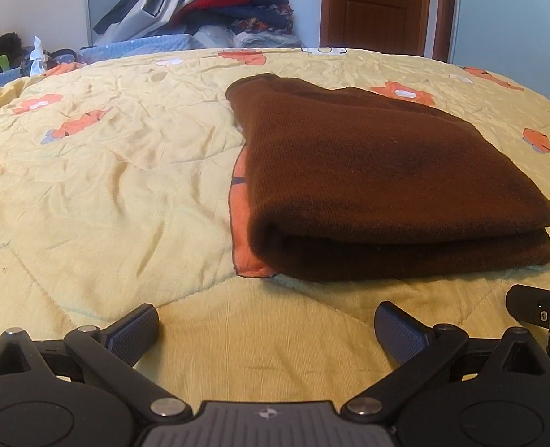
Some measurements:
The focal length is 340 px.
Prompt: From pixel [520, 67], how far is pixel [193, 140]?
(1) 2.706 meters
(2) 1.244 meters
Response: (2)

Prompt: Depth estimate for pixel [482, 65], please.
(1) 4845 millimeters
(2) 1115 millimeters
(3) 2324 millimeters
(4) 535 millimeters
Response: (2)

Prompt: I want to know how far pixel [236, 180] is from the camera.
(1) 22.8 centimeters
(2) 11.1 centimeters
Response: (1)

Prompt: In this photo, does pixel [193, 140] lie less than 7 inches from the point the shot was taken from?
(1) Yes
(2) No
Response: (2)

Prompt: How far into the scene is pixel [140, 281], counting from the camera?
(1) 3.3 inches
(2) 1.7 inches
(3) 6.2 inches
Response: (3)

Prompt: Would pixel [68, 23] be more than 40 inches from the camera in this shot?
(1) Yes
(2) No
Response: (1)

